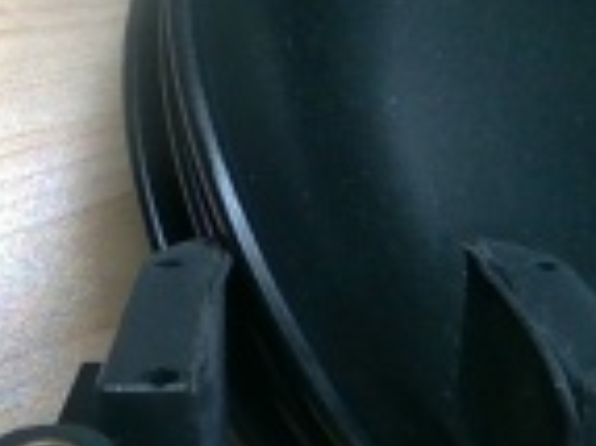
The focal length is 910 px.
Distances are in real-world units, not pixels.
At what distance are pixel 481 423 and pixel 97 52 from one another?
0.345 feet

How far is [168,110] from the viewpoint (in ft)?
0.37

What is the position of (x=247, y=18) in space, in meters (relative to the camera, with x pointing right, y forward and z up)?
(-0.008, 0.142, 0.032)

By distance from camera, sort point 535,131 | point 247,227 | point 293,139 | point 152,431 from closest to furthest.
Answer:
1. point 152,431
2. point 247,227
3. point 293,139
4. point 535,131

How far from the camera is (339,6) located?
166 millimetres

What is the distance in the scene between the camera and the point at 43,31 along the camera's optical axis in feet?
0.54

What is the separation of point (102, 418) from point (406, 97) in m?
0.11

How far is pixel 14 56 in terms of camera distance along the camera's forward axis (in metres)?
0.16

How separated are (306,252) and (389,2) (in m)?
0.07

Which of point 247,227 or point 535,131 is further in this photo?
point 535,131

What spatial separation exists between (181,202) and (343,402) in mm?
32

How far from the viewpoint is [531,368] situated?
0.08 m

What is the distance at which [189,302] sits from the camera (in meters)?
0.09

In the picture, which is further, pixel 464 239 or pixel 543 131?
pixel 543 131

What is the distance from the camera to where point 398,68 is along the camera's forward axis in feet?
0.56

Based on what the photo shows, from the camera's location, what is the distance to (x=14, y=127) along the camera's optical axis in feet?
0.50

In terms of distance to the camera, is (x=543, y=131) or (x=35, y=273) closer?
(x=35, y=273)

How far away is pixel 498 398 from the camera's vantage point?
0.09m

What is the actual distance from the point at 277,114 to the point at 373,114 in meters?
0.03

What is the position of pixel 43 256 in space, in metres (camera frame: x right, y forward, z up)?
(-0.040, 0.142, -0.005)

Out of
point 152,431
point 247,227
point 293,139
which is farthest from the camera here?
point 293,139

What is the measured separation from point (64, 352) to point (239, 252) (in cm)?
4.9

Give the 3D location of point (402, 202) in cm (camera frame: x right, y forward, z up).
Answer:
(1.7, 15.3, 0.3)
